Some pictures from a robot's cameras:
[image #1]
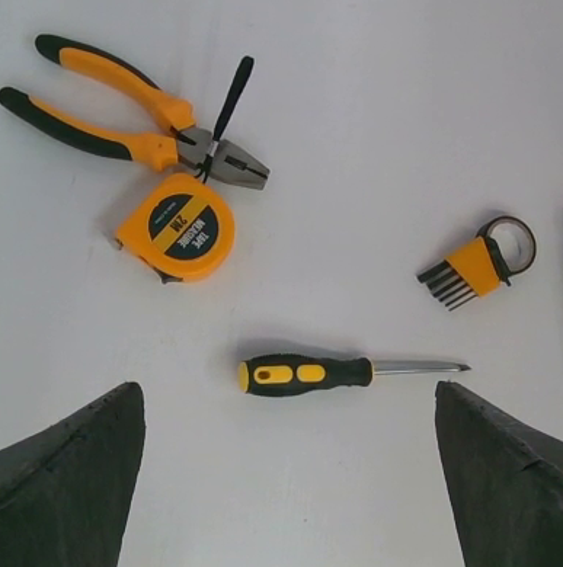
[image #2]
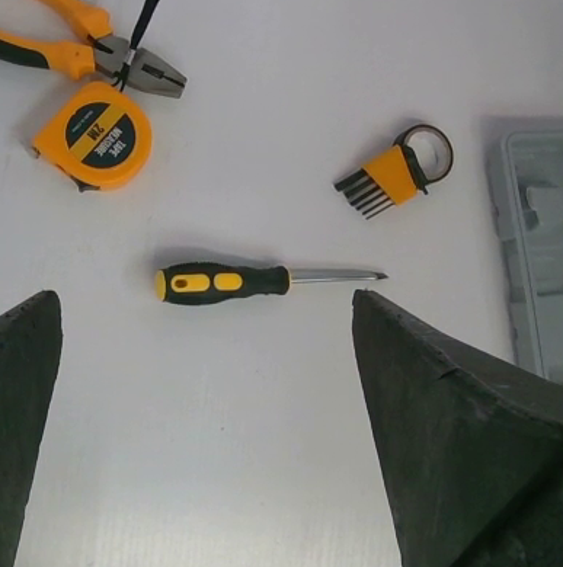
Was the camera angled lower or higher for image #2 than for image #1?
lower

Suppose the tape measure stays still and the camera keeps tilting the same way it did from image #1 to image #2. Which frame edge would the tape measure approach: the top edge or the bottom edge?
the top edge

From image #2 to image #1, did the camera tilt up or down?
up

